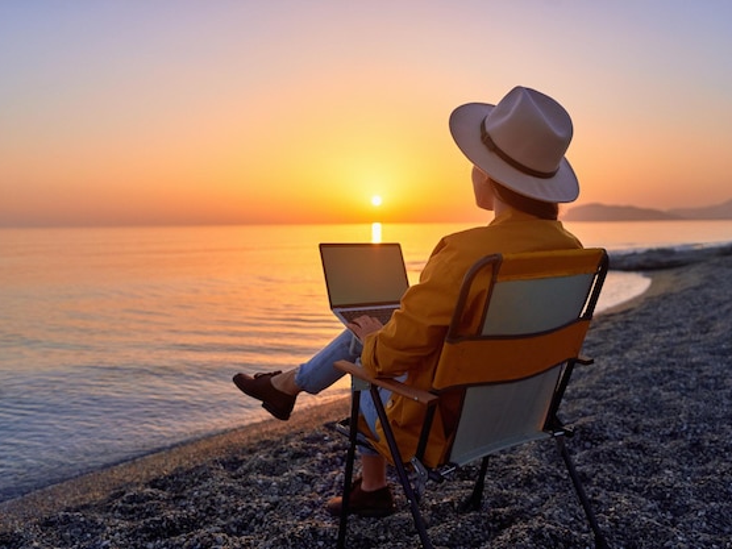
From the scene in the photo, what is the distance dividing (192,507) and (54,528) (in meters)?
0.74

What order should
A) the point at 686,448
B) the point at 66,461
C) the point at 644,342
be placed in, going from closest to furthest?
1. the point at 686,448
2. the point at 66,461
3. the point at 644,342

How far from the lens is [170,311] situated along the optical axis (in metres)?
16.9

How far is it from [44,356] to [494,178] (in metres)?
10.5

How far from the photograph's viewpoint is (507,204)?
251 centimetres

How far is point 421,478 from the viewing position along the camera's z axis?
2.46 m

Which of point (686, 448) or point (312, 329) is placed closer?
point (686, 448)

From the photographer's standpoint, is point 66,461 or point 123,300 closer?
point 66,461

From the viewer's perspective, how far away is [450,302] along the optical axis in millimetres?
2291

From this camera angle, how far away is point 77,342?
12274 millimetres

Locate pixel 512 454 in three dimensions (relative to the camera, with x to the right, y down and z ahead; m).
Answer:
(1.01, 1.24, 4.26)

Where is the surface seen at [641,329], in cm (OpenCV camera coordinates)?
(440, 88, 984)

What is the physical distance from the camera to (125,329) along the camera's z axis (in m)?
14.0

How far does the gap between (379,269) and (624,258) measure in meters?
30.0

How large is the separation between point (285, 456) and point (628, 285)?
19466mm

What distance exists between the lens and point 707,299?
12562 mm

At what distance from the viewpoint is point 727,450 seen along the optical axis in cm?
407

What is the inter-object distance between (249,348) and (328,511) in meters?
8.01

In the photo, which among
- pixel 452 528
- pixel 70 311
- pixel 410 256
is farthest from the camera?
pixel 410 256

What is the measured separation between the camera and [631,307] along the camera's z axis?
13.8 meters

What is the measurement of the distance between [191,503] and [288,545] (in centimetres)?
95

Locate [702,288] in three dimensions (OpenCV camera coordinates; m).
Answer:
(8.48, 0.36, 15.55)
